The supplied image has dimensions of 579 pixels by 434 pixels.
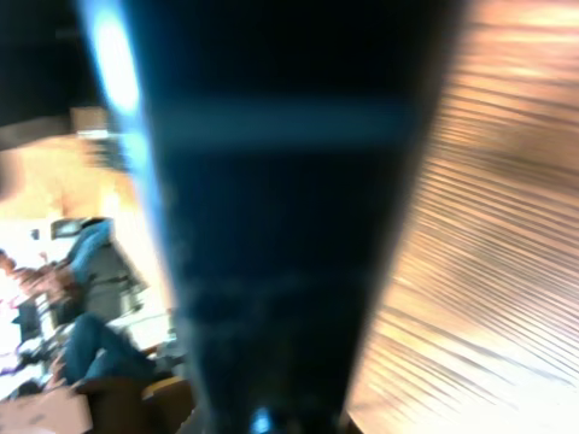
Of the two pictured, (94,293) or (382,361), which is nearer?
(382,361)

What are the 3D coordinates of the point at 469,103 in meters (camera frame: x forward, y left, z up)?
(0.200, -0.092, 0.058)

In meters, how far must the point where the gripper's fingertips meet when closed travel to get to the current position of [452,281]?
0.15

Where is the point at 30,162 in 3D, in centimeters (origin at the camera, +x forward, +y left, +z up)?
(75.0, 50.4, 10.7)

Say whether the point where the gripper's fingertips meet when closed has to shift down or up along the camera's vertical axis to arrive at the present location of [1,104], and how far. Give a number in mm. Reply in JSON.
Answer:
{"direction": "up", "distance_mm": 69}

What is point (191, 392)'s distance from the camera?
0.41 meters

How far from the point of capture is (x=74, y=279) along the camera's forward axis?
3231 mm

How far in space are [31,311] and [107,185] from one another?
2458 mm

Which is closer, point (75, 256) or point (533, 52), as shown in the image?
point (533, 52)

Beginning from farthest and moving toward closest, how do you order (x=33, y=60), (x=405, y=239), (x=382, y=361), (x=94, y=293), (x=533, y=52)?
(x=94, y=293)
(x=382, y=361)
(x=405, y=239)
(x=533, y=52)
(x=33, y=60)

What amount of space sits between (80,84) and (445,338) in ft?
0.71

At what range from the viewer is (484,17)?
0.625 feet

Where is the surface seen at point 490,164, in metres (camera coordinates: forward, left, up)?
(0.194, -0.099, 0.026)

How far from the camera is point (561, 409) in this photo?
17.9 cm

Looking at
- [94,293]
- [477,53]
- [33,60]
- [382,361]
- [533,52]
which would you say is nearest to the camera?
[33,60]

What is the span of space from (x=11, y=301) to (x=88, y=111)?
3386mm

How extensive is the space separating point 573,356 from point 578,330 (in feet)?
0.04

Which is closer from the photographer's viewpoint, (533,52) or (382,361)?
(533,52)

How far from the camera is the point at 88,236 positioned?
3.40 metres

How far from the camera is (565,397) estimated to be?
0.582 feet

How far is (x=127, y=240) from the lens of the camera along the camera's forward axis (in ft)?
2.45

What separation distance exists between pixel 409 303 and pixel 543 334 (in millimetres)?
73

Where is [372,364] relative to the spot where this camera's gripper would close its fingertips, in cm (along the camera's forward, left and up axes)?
(17.4, -5.8, -6.7)

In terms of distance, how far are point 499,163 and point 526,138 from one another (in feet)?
0.05

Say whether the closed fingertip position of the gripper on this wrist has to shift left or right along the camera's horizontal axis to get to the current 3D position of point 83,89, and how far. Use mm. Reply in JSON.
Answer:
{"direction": "left", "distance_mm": 72}

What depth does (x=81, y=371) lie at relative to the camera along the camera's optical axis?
182.2cm

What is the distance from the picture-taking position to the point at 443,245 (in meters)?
0.22
